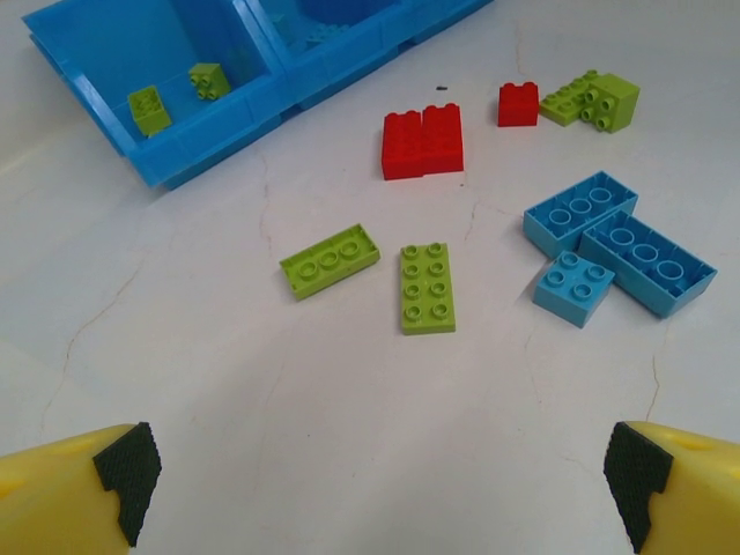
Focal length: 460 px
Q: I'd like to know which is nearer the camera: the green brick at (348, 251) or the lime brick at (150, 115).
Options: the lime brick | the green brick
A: the green brick
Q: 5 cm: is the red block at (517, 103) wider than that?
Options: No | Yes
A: No
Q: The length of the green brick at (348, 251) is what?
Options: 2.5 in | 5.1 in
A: 2.5 in
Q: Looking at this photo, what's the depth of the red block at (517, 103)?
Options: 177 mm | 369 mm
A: 369 mm
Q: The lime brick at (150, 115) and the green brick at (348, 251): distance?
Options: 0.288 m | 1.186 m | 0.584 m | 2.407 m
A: 0.288 m
